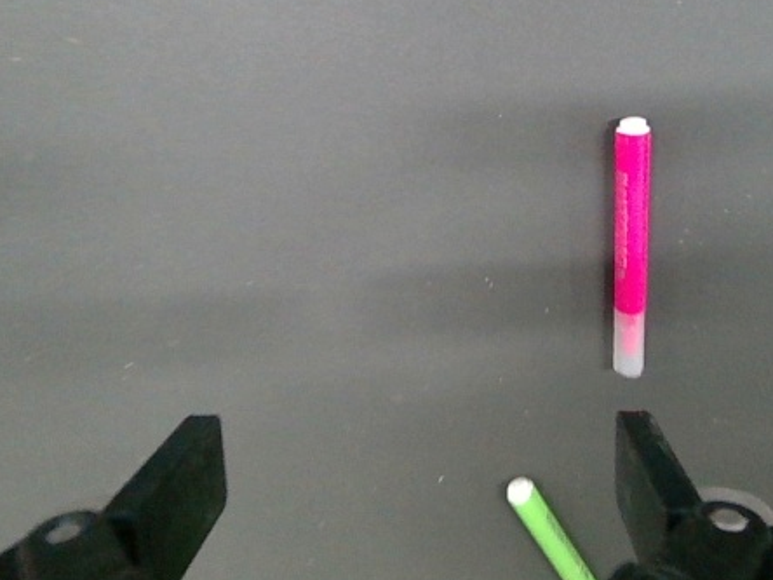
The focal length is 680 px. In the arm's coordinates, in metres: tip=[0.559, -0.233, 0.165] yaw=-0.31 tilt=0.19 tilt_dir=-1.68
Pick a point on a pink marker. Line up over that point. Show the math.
Pink marker: pixel (631, 134)
Spot straight below the gripper: (430, 235)
Gap right in the image ≈ 0.093 m
Gap up in the image ≈ 0.050 m
Image right, in the arm's axes = (cos(yaw), sin(yaw)) = (cos(-0.31), sin(-0.31)) = (0.952, -0.305)
Image up, in the arm's axes = (-sin(yaw), cos(yaw)) = (0.305, 0.952)
Move = gap right * image right + gap up * image up = 0.093 * (0.952, -0.305) + 0.050 * (0.305, 0.952) = (0.104, 0.019) m
Goal = tip + move = (0.559, -0.233) + (0.104, 0.019) = (0.663, -0.214) m
Length of the move = sqrt(0.104^2 + 0.019^2) = 0.106 m
Already lined up (within 0.02 m)? 0.106 >= 0.02, so no
